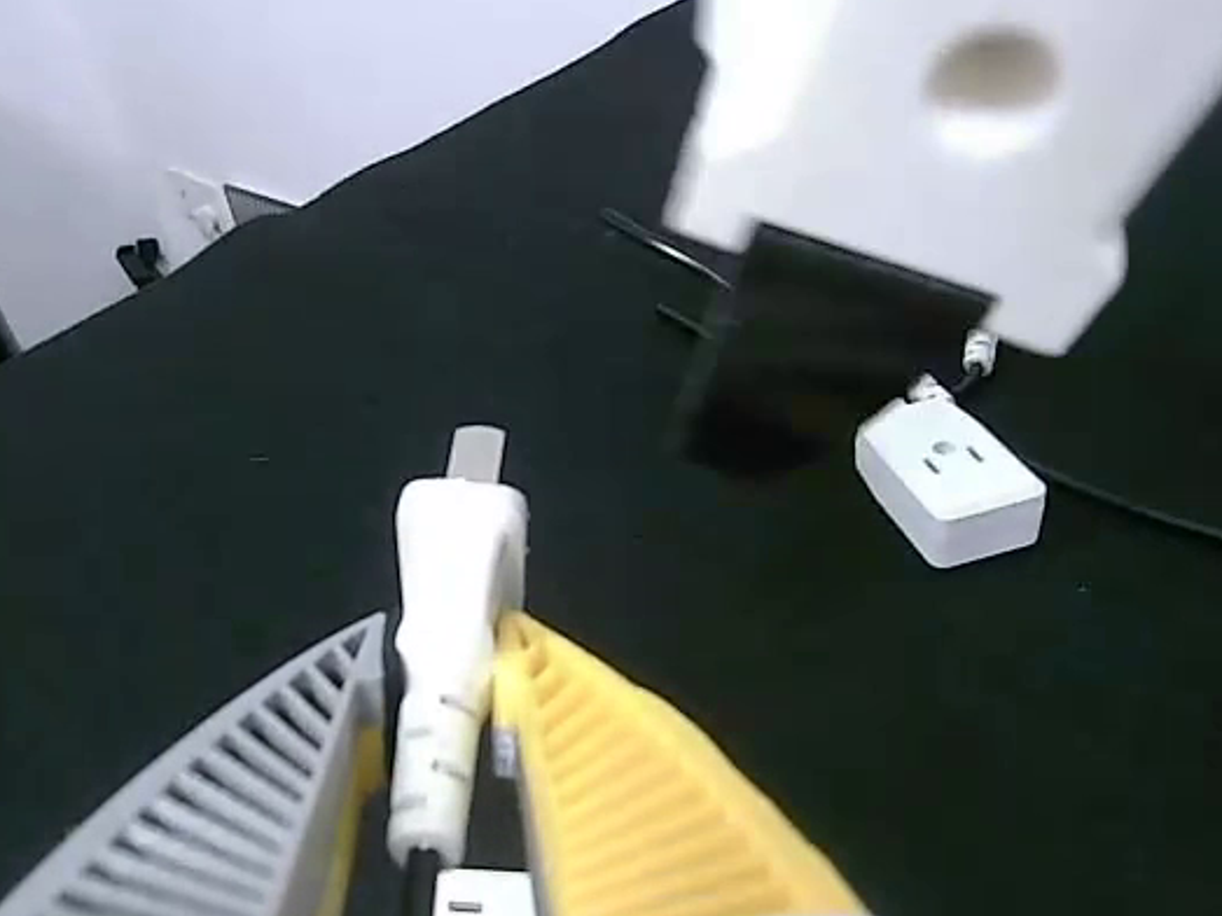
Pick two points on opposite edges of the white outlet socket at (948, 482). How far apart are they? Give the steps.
Real span ≈ 3.5 cm
Opposite edges: (896, 527), (998, 441)
Apparent span = sqrt((998 - 896)^2 + (527 - 441)^2) = 133 px
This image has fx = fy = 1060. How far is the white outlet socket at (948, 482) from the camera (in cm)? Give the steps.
Depth = focal length * real span / apparent span = 1060 * 3.5 / 133 = 27.9 cm
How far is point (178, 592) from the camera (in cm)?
33.8
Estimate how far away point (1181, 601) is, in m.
0.268
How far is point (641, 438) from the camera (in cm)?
35.6
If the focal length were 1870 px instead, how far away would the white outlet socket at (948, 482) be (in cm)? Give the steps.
Depth = focal length * real span / apparent span = 1870 * 3.5 / 133 = 49.2 cm
